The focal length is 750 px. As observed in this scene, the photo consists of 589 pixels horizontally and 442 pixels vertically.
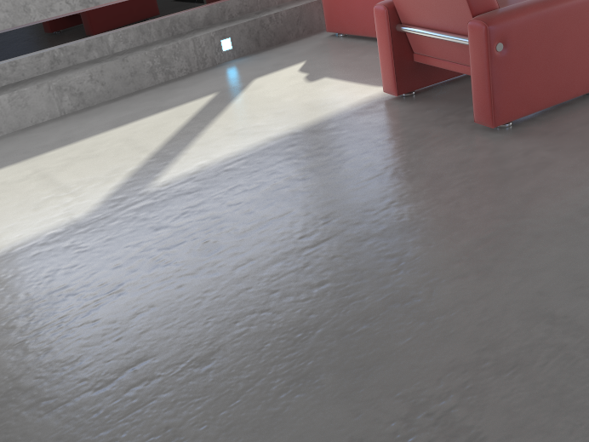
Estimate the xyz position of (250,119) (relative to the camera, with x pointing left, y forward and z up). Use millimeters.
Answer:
(309, 5314, 715)

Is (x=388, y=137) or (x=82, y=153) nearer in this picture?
(x=388, y=137)

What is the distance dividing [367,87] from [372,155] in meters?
1.36

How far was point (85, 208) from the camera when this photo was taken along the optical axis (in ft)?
14.3

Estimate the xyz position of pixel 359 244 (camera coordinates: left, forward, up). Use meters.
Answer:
(-0.30, 3.42, -0.11)

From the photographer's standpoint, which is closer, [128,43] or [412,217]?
[412,217]

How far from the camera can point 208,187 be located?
432 centimetres

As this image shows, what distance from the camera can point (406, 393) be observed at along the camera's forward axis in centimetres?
247

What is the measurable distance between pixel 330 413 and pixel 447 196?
160 cm

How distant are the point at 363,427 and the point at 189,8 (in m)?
5.44

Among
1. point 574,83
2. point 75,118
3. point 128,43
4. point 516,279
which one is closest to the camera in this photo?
point 516,279

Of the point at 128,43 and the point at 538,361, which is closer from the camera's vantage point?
the point at 538,361

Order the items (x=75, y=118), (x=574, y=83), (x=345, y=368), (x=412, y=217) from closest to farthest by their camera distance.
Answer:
(x=345, y=368), (x=412, y=217), (x=574, y=83), (x=75, y=118)

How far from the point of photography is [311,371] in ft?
8.72

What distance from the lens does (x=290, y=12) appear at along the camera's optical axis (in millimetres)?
7288

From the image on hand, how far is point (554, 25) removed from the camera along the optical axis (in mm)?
4242

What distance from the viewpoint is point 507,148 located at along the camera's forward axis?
13.5ft

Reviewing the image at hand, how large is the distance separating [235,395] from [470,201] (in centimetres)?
161

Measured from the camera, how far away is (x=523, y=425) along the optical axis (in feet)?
7.40

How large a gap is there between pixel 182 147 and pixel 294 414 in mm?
2866

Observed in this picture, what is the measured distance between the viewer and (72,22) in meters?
6.38

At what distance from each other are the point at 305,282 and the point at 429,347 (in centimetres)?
72

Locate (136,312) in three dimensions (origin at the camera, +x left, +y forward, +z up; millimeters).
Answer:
(664, 3221, -382)
